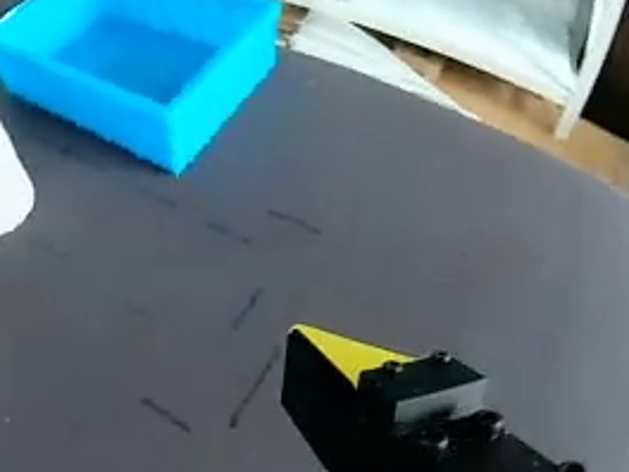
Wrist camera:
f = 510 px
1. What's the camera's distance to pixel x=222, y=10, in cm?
approx. 42.9cm
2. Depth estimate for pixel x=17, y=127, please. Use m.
approx. 0.392m
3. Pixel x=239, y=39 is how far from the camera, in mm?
approx. 370mm
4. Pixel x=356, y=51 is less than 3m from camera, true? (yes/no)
yes
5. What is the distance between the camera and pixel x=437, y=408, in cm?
approx. 8.0cm
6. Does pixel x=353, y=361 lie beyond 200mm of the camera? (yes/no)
no
